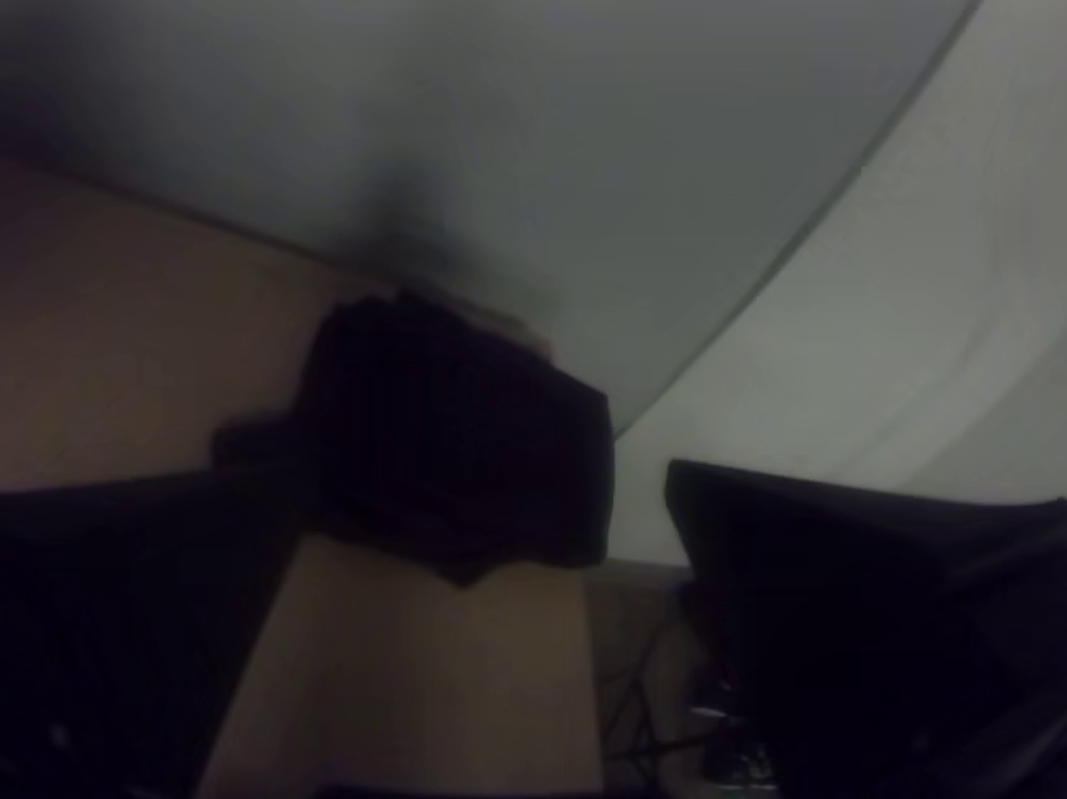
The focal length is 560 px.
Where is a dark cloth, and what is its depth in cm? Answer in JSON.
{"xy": [456, 436], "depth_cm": 44.8}
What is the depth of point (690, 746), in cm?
110.0
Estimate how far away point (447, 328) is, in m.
0.516
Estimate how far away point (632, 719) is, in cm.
122.8
